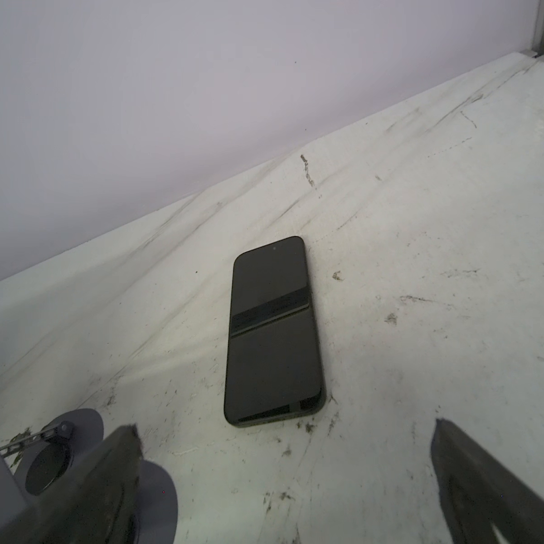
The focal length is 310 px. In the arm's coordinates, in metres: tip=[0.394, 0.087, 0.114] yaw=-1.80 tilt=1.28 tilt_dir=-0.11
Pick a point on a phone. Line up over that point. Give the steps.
Phone: at (275, 384)
Where the gripper would land: (349, 500)
Error right in the image ≈ -0.039 m
Error up in the image ≈ 0.062 m
Image right, in the arm's axes = (cos(yaw), sin(yaw)) = (cos(-1.80), sin(-1.80)) = (-0.227, -0.974)
Image up, in the arm's axes = (-sin(yaw), cos(yaw)) = (0.974, -0.227)
Move = error right × image right + error up × image up = -0.039 × (-0.227, -0.974) + 0.062 × (0.974, -0.227) = (0.069, 0.024) m
Goal = tip + move = (0.394, 0.087) + (0.069, 0.024) = (0.463, 0.111) m
Length of the move = √(0.069² + 0.024²) = 0.073 m
Lined up before the move (within 0.02 m)? 0.073 ≥ 0.02, so no
